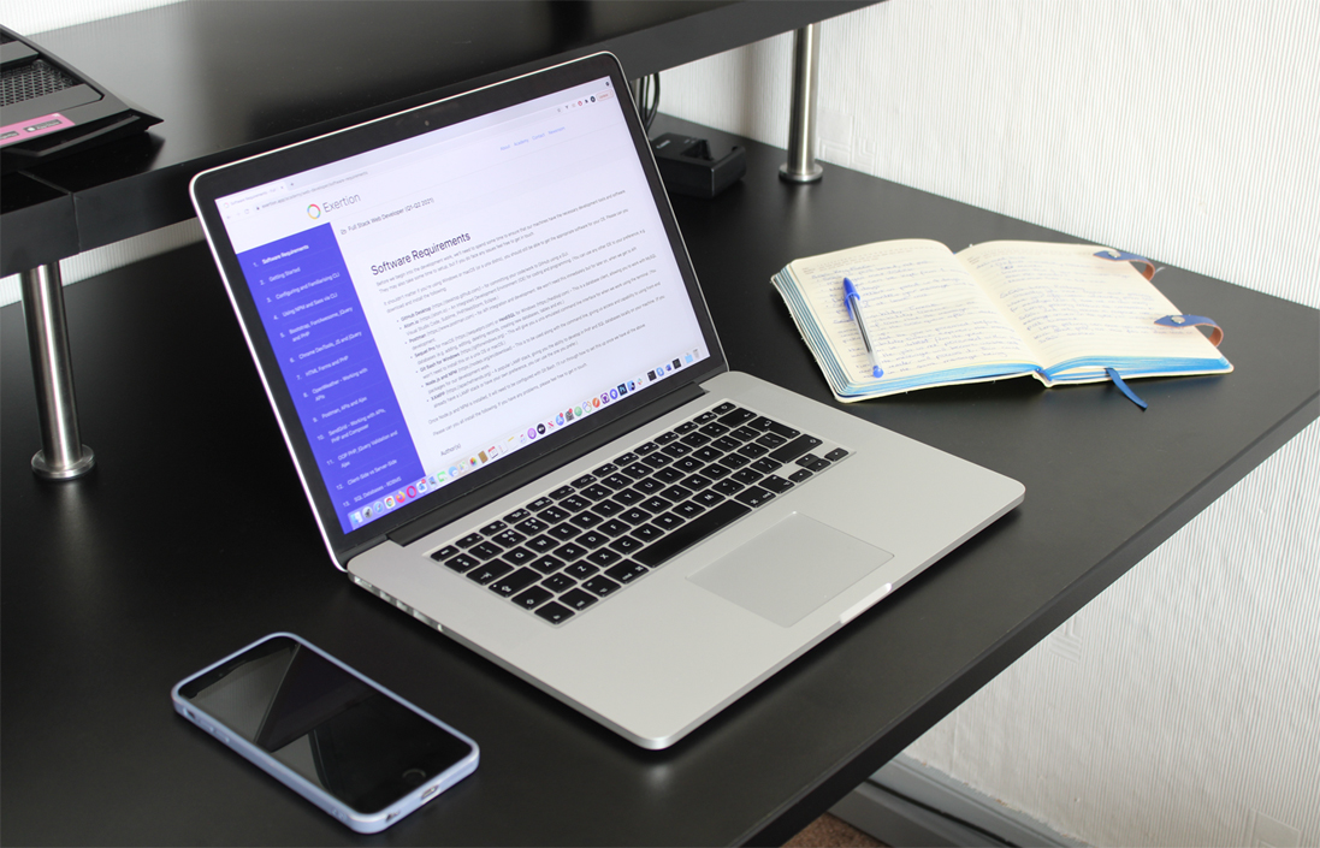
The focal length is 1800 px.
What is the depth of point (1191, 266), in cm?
135.1
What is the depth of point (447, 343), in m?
1.026
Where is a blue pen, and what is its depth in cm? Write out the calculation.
Location: (860, 324)
Edges: (844, 277), (880, 377)
Apparent span = √((880 - 844)² + (377 - 277)²) = 106 px
Real span ≈ 7.1 cm
Depth = focal length × real span / apparent span = 1800 × 7.1 / 106 = 120.6 cm
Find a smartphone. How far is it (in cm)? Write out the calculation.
Location: (327, 730)
Edges: (193, 675), (451, 783)
Apparent span = √((451 - 193)² + (783 - 675)²) = 280 px
Real span ≈ 13.6 cm
Depth = focal length × real span / apparent span = 1800 × 13.6 / 280 = 87.4 cm
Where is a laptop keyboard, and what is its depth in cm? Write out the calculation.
Location: (637, 509)
Edges: (474, 580), (815, 438)
Apparent span = √((815 - 474)² + (580 - 438)²) = 369 px
Real span ≈ 20.7 cm
Depth = focal length × real span / apparent span = 1800 × 20.7 / 369 = 101.0 cm
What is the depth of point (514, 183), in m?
1.066
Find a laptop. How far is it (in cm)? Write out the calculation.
Location: (561, 410)
Edges: (244, 160), (826, 634)
Apparent span = √((826 - 244)² + (634 - 160)²) = 751 px
Real span ≈ 42.1 cm
Depth = focal length × real span / apparent span = 1800 × 42.1 / 751 = 100.9 cm
